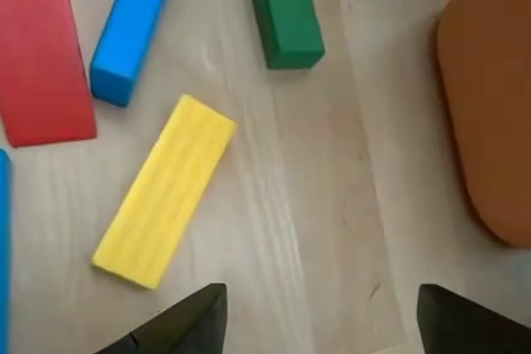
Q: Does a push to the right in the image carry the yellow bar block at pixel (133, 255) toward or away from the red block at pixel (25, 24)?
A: Away from.
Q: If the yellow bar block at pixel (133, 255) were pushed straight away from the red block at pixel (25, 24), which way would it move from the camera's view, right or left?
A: Right.
